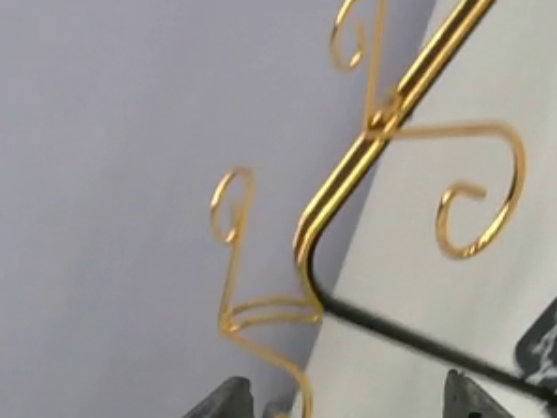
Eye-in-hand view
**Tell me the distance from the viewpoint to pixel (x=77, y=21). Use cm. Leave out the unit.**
84.1

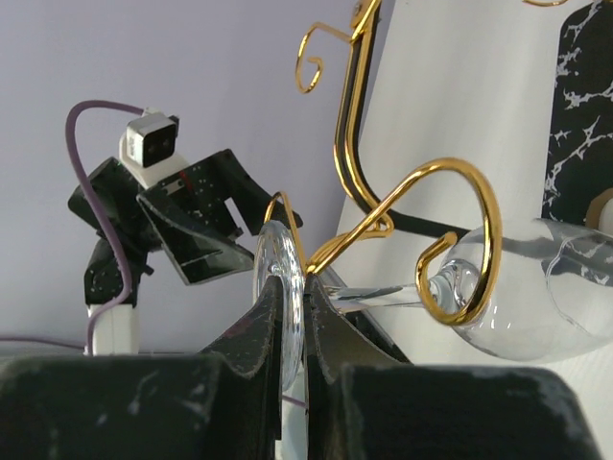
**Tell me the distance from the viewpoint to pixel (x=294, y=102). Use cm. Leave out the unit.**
77.6

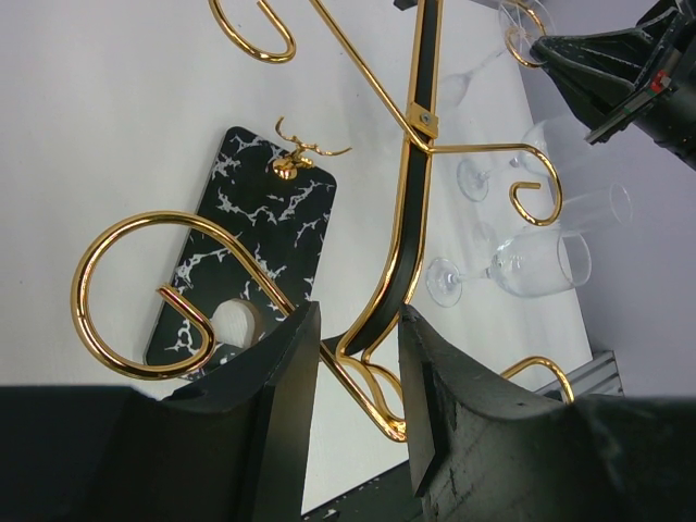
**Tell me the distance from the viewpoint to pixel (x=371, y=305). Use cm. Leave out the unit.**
20.2

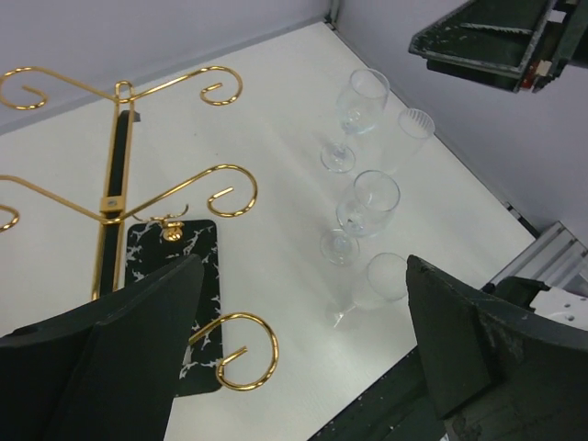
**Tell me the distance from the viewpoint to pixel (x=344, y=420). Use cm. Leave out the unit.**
51.0

